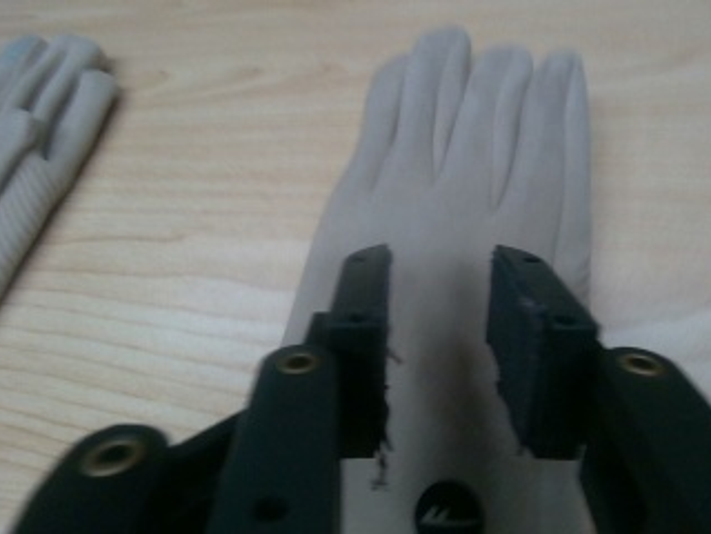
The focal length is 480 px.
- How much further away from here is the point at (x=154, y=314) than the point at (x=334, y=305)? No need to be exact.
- ~0.08 meters
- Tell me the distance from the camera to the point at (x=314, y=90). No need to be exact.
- ~0.22 meters
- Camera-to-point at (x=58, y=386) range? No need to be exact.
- ~0.16 meters
